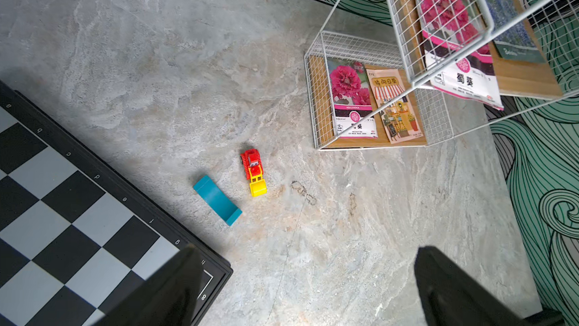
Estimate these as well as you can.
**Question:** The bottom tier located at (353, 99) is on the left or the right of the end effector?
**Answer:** right

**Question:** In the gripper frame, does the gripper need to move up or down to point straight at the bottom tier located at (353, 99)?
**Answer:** down

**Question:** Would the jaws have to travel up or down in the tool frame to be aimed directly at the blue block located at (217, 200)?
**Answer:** down

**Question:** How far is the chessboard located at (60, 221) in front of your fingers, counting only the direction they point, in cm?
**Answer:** approximately 11.8 cm

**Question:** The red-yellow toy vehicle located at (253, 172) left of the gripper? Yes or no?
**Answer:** yes

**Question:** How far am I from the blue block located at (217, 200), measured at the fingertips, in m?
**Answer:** approximately 0.287 m

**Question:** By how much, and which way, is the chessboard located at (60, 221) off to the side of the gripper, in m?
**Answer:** left 0.275 m

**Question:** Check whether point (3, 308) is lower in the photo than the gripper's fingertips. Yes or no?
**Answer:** yes

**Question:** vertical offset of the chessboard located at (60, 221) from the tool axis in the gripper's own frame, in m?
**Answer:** down 0.109 m

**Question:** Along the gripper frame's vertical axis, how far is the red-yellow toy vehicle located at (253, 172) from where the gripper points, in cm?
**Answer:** down 13.5 cm

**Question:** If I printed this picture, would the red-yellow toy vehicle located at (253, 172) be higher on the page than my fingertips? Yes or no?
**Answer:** yes

